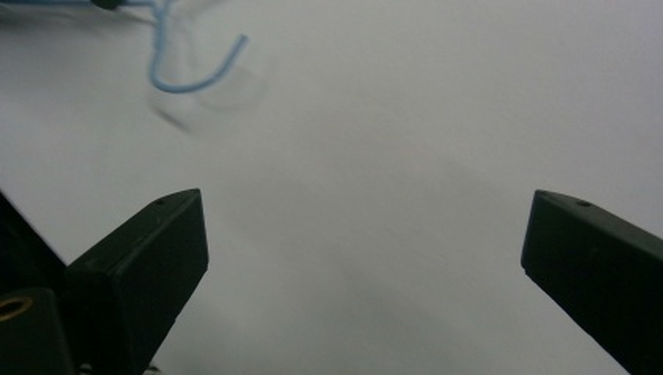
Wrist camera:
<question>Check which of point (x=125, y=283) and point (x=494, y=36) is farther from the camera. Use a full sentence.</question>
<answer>Of point (x=125, y=283) and point (x=494, y=36), the one with the larger depth is point (x=494, y=36).</answer>
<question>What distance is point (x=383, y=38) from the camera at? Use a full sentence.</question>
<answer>In camera coordinates, point (x=383, y=38) has a depth of 234 mm.</answer>
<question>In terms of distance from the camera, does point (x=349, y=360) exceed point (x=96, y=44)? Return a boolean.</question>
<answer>False</answer>
